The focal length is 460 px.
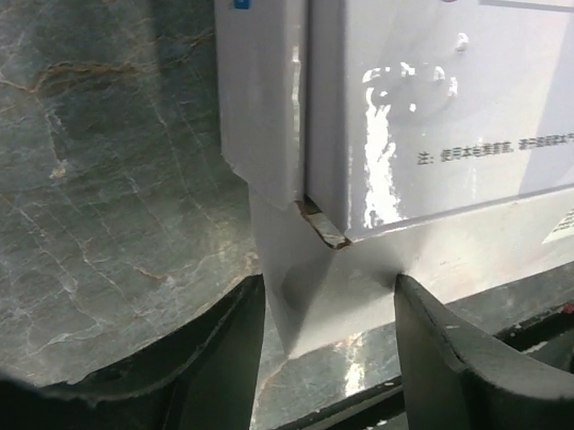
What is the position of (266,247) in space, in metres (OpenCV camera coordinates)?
(-0.007, 0.012, 0.168)

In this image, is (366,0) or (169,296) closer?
(366,0)

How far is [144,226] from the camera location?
6.98 inches

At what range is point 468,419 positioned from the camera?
0.217 ft

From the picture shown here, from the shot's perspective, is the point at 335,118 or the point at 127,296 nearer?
the point at 335,118

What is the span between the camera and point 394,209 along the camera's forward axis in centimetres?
12.2

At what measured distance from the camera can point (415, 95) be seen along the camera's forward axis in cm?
11.4

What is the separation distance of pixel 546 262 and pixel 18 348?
21.1 cm

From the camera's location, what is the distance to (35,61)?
14.4cm

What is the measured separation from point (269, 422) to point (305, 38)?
0.680 feet

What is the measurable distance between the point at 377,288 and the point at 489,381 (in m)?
0.078

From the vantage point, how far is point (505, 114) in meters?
0.130

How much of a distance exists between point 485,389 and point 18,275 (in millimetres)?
157

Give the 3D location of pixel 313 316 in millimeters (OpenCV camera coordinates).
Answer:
(8, 31, 139)

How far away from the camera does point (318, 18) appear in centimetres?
10.7

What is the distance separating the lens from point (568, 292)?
34.6cm

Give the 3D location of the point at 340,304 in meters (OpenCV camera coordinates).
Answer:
(0.017, 0.028, 0.140)

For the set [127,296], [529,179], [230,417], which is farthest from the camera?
[127,296]

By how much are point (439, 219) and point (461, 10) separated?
56 millimetres

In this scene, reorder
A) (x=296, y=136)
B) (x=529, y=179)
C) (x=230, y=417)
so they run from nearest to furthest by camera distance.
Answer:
1. (x=230, y=417)
2. (x=296, y=136)
3. (x=529, y=179)

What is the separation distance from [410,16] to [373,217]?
50mm

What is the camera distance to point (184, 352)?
8.7 centimetres
